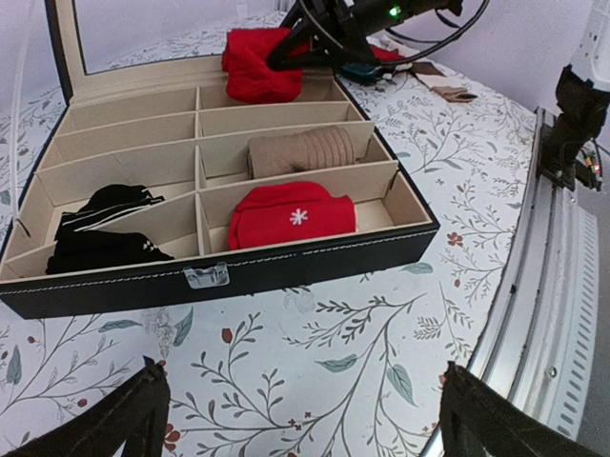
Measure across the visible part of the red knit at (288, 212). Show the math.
Real size: about 8.7 cm
Edges: (230, 221), (353, 203)
Size in the image = sqrt((353 - 230)^2 + (221 - 203)^2) = 124 px
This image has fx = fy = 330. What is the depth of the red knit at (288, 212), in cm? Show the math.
Depth = focal length * real size / size in the image = 330 * 8.7 / 124 = 23.2 cm
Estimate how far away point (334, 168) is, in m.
0.246
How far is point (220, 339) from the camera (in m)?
0.207
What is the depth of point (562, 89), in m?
0.346
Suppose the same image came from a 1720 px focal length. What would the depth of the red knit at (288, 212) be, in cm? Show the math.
Depth = focal length * real size / size in the image = 1720 * 8.7 / 124 = 120.7 cm
